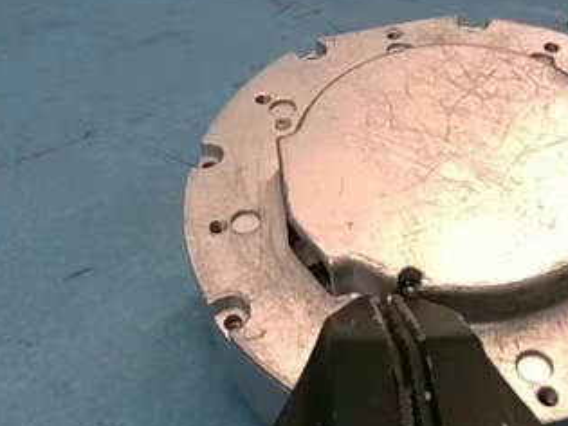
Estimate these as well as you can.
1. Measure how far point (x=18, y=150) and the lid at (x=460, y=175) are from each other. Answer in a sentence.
The direct distance between point (x=18, y=150) and the lid at (x=460, y=175) works out to 14 cm.
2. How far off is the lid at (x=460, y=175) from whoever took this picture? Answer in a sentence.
The estimated depth of the lid at (x=460, y=175) from the camera is 12 cm.
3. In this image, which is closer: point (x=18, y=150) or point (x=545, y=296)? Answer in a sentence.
The nearer to the camera, of point (x=18, y=150) and point (x=545, y=296), is point (x=545, y=296).
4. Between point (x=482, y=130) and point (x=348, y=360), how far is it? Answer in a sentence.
The straight-line distance between point (x=348, y=360) and point (x=482, y=130) is 6 cm.
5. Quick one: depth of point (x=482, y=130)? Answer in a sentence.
By my estimate, point (x=482, y=130) is 13 cm from the camera.
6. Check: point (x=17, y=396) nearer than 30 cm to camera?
Yes.
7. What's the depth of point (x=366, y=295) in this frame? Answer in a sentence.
The z-distance from the camera to point (x=366, y=295) is 10 cm.
